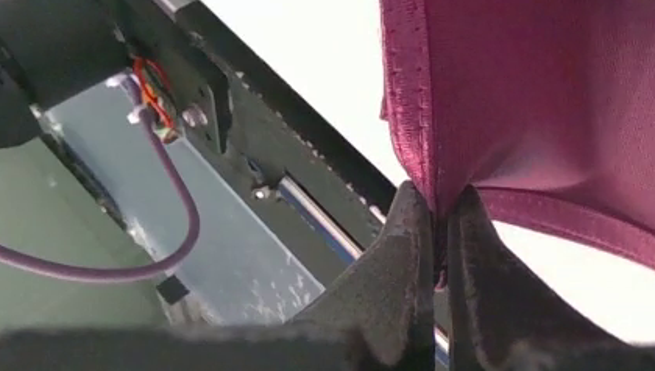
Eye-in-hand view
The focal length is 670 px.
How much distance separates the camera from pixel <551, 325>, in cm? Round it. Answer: 3 cm
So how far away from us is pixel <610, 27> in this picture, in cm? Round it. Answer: 14 cm
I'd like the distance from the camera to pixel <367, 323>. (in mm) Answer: 78 mm
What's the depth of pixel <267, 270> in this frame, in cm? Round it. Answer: 49 cm
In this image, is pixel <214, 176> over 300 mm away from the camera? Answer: Yes
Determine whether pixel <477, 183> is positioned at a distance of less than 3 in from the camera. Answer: No
